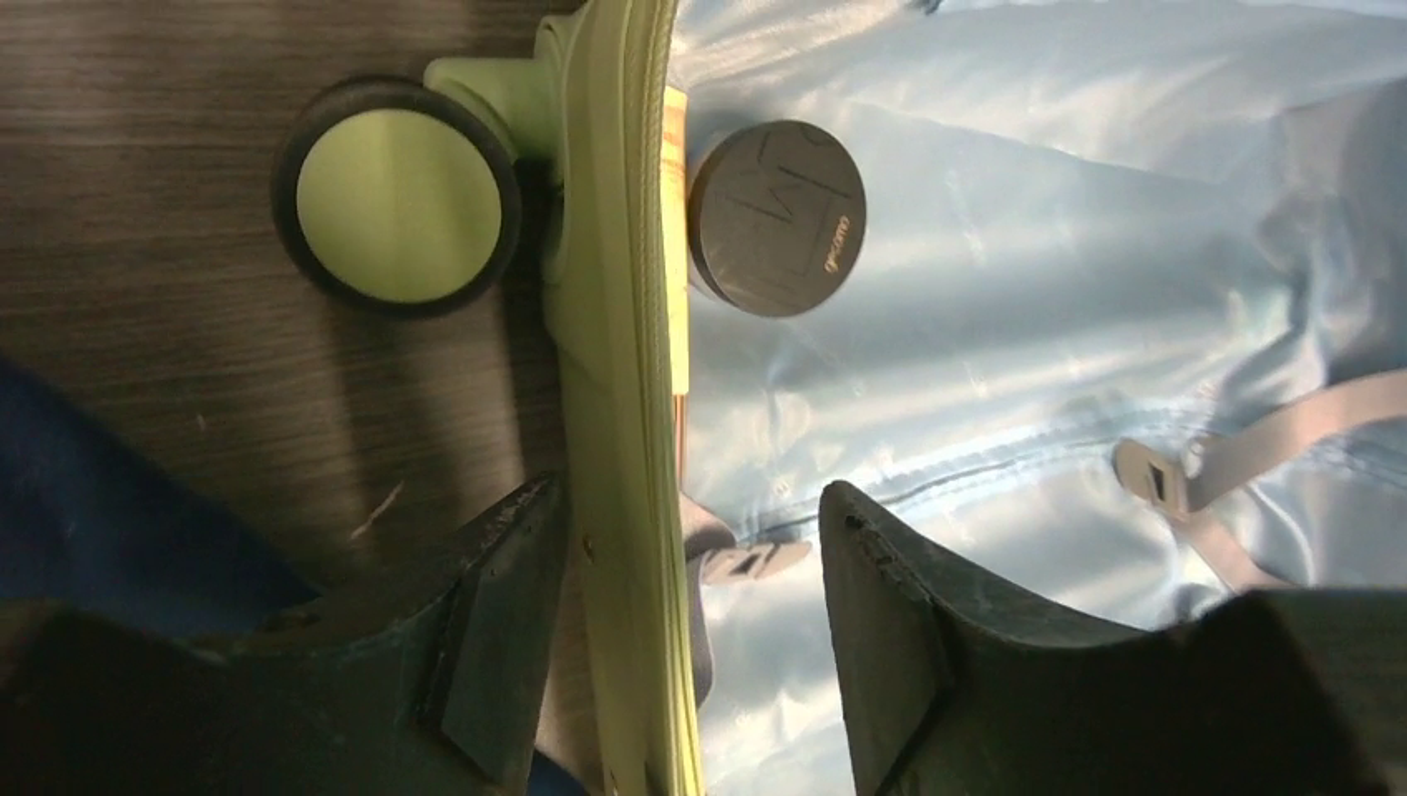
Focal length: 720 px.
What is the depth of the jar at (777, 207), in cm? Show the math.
True size ≈ 6.2 cm
Edge pixels: (777, 120), (777, 317)
Size in the image = 317 - 120 = 197 px
Depth = focal length × true size / size in the image = 720 × 6.2 / 197 = 22.7 cm
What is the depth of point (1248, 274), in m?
0.349
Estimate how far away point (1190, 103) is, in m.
0.317
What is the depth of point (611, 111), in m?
0.129
